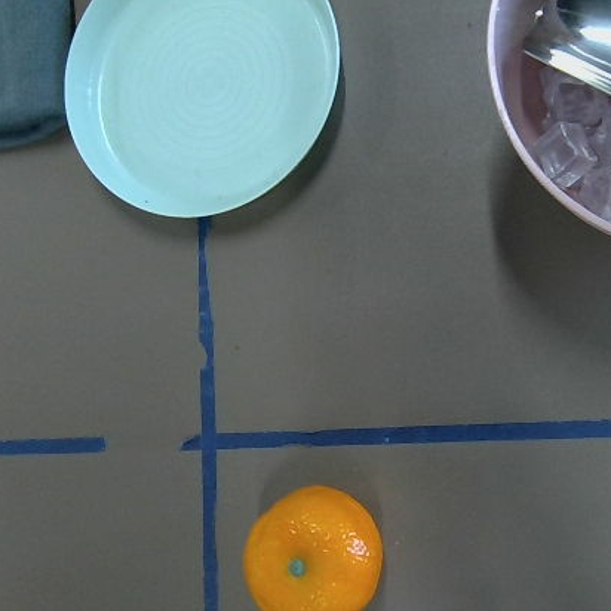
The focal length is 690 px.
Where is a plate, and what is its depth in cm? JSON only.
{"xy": [202, 65], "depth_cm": 44.8}
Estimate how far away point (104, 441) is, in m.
0.44
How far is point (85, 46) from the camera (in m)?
0.45
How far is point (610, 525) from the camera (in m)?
0.38
